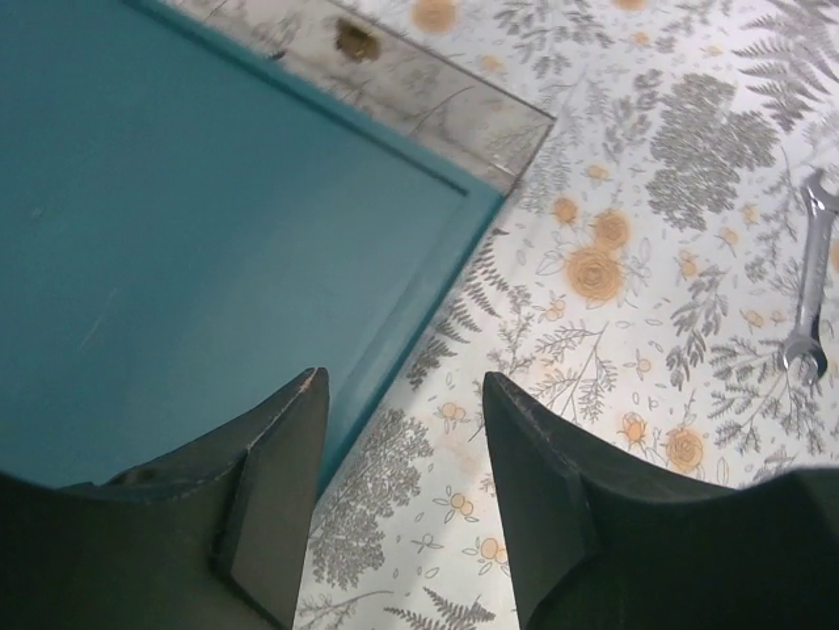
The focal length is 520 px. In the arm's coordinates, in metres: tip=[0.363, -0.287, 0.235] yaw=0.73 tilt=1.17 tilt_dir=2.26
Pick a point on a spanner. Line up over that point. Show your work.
Spanner: pixel (802, 344)
Going straight down, the gripper lands at: (384, 435)
Offset right in the picture ≈ 0.320 m
Offset up in the picture ≈ 0.068 m
Picture right, in the arm's axes = (cos(yaw), sin(yaw)) = (cos(0.73), sin(0.73)) = (0.745, 0.667)
Picture up, in the arm's axes = (-sin(yaw), cos(yaw)) = (-0.667, 0.745)
Move = offset right × picture right + offset up × picture up = 0.320 × (0.745, 0.667) + 0.068 × (-0.667, 0.745) = (0.193, 0.264) m
Goal = tip + move = (0.363, -0.287) + (0.193, 0.264) = (0.556, -0.023) m
Length of the move = √(0.193² + 0.264²) = 0.327 m
Lined up before moving (within 0.02 m)? 0.327 ≥ 0.02, so no
